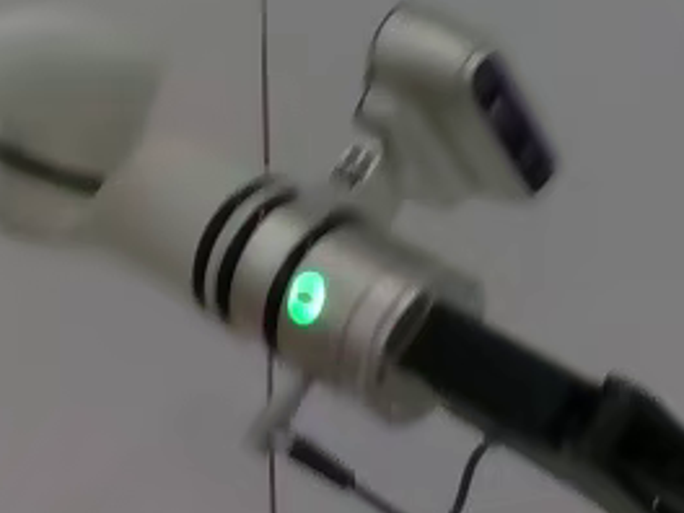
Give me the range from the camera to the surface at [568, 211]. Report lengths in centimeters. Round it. 85 cm
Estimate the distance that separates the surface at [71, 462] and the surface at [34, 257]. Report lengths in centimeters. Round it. 11 cm
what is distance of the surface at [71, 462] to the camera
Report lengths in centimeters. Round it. 84 cm
